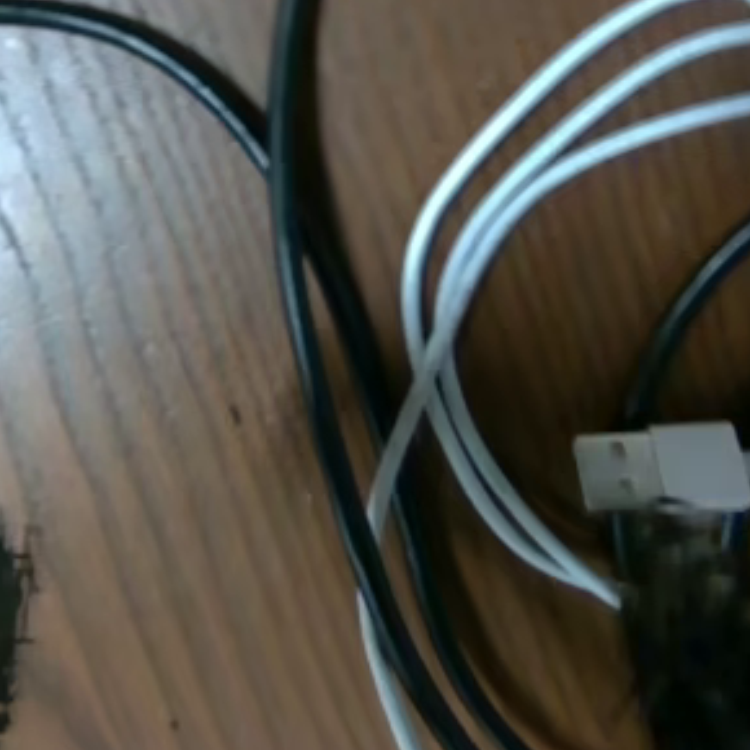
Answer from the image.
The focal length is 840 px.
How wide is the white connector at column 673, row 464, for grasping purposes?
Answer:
0.5in or so.
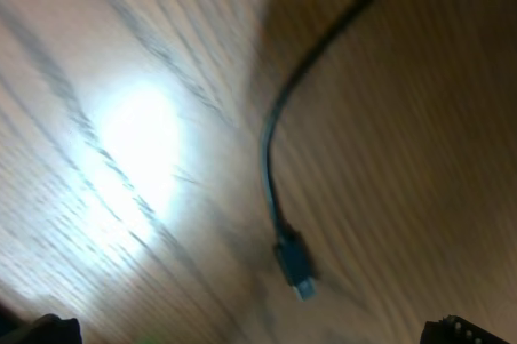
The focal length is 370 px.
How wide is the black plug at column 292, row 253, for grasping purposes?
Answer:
0.7in or so.
